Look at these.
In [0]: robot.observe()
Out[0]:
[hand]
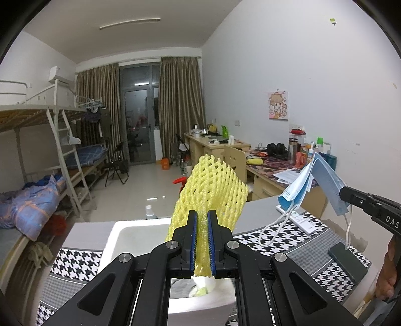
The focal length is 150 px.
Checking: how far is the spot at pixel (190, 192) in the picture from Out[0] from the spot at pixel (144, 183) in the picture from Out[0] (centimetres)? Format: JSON {"value_cm": 276}
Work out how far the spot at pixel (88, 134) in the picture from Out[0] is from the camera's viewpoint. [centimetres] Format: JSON {"value_cm": 301}
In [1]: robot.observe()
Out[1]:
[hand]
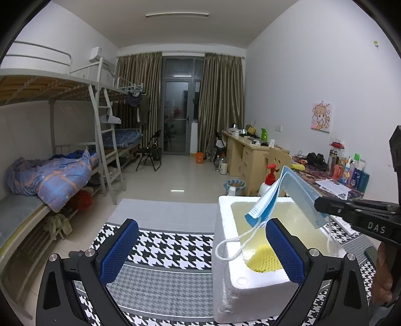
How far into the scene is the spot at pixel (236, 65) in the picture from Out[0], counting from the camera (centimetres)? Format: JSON {"value_cm": 190}
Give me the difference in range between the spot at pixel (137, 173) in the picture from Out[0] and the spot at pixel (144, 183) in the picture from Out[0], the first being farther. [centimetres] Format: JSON {"value_cm": 51}
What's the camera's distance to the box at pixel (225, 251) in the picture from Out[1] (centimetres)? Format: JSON {"value_cm": 16}
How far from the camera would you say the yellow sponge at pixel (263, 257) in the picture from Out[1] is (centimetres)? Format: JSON {"value_cm": 24}
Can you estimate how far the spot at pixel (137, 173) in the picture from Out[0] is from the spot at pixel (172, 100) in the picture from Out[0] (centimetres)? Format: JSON {"value_cm": 193}
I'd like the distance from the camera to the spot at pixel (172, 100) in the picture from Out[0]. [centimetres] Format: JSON {"value_cm": 339}
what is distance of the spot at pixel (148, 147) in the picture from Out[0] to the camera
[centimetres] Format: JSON {"value_cm": 379}
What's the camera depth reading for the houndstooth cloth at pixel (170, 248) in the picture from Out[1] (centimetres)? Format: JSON {"value_cm": 34}
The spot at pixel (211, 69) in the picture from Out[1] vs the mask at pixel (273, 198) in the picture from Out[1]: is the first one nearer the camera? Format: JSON {"value": false}
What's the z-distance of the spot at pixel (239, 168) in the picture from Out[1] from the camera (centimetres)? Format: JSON {"value_cm": 244}
